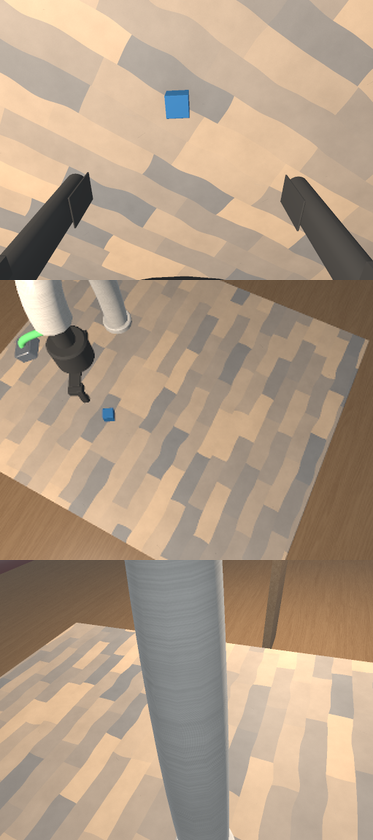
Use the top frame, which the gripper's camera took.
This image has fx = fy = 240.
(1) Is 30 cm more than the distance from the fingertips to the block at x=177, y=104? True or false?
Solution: true
